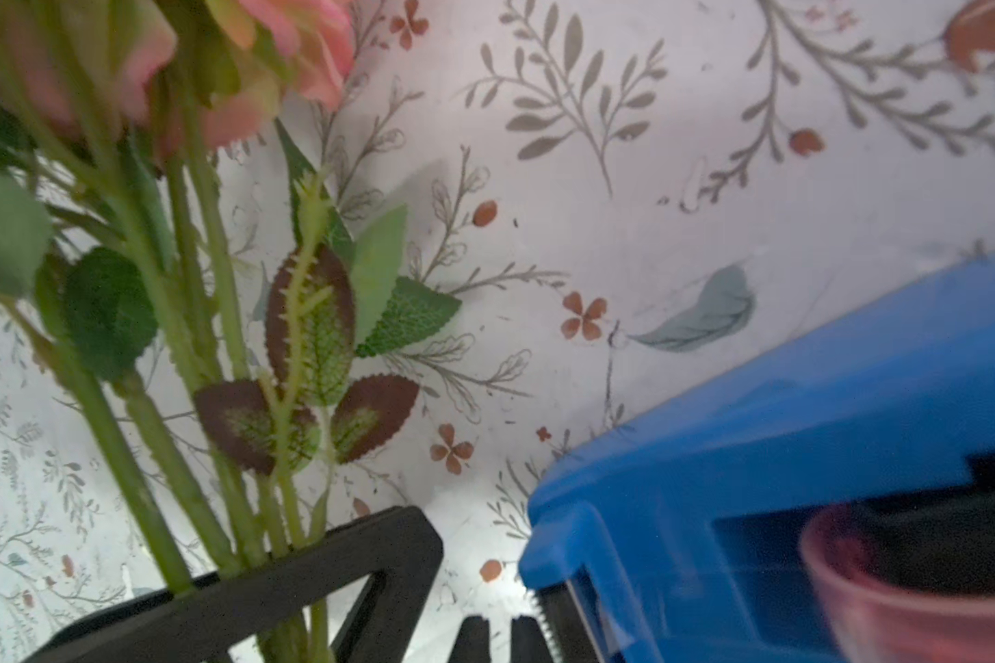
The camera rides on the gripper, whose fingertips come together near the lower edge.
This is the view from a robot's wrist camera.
Query: From where the fingers are now, what move reaches the bouquet seen at (313, 330)? Give all three directions.
a. right 4 cm, down 5 cm and forward 4 cm
b. left 4 cm, up 5 cm and forward 4 cm
c. right 4 cm, up 5 cm and forward 4 cm
d. left 4 cm, down 5 cm and forward 4 cm
Result: b. left 4 cm, up 5 cm and forward 4 cm
